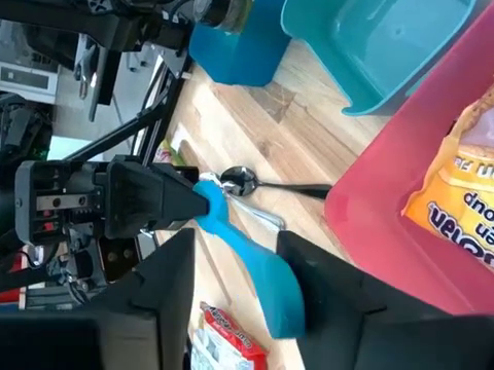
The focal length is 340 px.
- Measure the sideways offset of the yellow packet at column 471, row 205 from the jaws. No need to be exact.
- right: 14 cm
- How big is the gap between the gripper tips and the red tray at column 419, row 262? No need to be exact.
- 20 cm
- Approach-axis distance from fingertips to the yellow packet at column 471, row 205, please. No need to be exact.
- 8 cm
